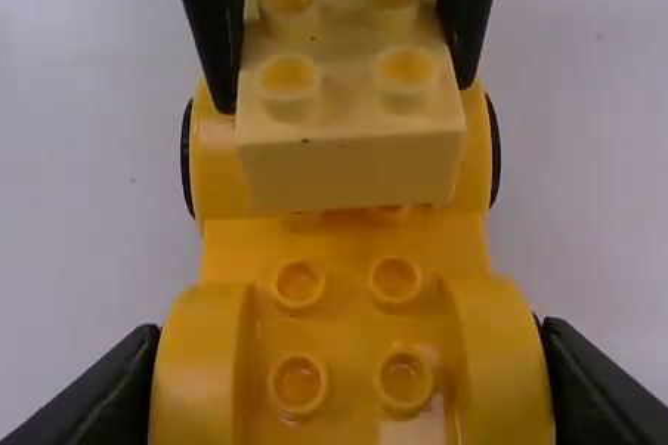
How would you describe where the car seen at <349, 333> is, relative to the fingers, on all three gripper axes? Answer: Roughly 0.1 cm to the left, 0.4 cm up and 0.1 cm forward.
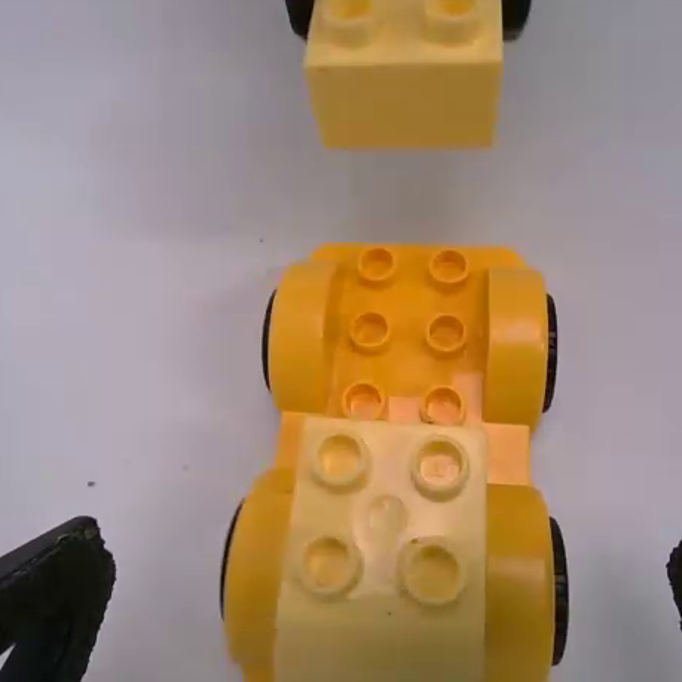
How would you describe where the pale yellow block seen at <384, 635> is, relative to the fingers, on all three gripper axes? Answer: Roughly 0.1 cm to the left, 0.5 cm down and 1.2 cm back.
